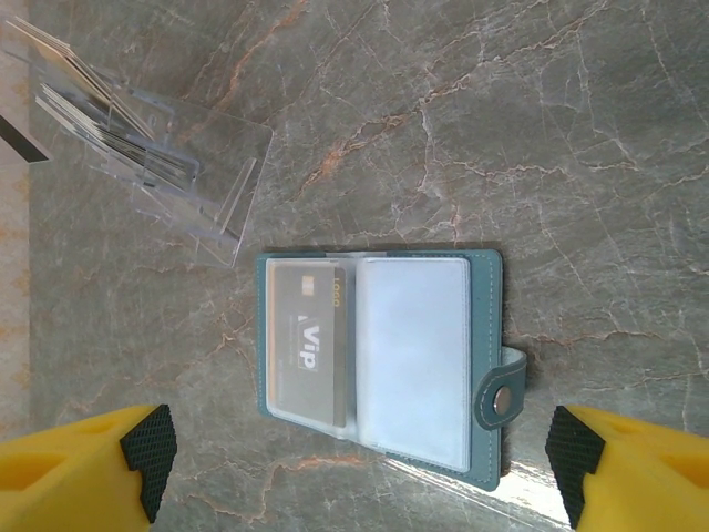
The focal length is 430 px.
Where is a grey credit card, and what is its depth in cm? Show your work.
Location: (306, 321)
Edges: (306, 261), (306, 417)
Size in pixels = 417 - 261 = 156 px
Real size ≈ 8.8 cm
Depth = focal length * real size / size in pixels = 430 * 8.8 / 156 = 24.3 cm
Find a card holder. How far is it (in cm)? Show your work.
Location: (424, 390)
Edges: (391, 252), (391, 458)
Size in pixels = 458 - 252 = 206 px
Real size ≈ 10.4 cm
Depth = focal length * real size / size in pixels = 430 * 10.4 / 206 = 21.7 cm
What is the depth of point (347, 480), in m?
0.243
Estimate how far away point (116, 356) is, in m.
0.420
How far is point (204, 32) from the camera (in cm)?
32.2
